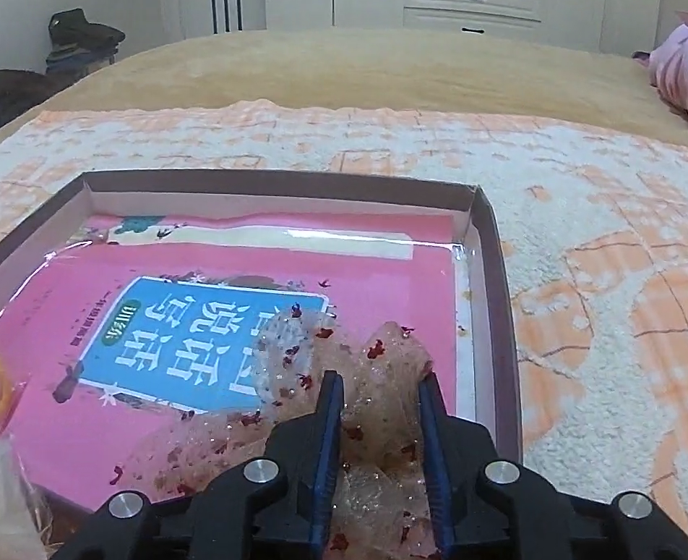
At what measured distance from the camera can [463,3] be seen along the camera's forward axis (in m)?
2.057

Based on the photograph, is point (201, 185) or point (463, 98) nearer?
point (201, 185)

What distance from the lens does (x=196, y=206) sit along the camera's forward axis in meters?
0.302

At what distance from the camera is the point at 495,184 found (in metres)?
0.328

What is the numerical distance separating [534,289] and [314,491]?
0.641ft

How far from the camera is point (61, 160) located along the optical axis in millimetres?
428

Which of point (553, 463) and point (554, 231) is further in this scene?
point (554, 231)

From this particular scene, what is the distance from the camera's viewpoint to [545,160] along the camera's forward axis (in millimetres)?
381

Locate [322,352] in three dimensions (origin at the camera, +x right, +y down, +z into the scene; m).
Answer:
(-0.007, 0.022, 0.134)

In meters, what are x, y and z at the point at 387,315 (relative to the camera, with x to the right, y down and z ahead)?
(0.022, 0.018, 0.226)

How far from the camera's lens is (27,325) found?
8.70 inches

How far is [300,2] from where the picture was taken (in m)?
2.165

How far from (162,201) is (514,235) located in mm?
248

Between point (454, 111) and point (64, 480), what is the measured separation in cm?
53.3

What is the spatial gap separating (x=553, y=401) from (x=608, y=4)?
108.08 inches

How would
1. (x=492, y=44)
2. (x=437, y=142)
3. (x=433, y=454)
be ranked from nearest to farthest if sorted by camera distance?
(x=433, y=454) < (x=437, y=142) < (x=492, y=44)

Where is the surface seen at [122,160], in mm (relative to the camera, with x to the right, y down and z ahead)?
(-229, -120, 404)

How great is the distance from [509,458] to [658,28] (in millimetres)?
2954

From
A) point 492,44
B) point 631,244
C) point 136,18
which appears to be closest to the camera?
point 631,244

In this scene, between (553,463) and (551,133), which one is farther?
(551,133)

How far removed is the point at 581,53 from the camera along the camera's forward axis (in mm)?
1183

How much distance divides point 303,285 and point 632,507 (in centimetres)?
20.3

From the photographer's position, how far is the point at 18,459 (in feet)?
0.490
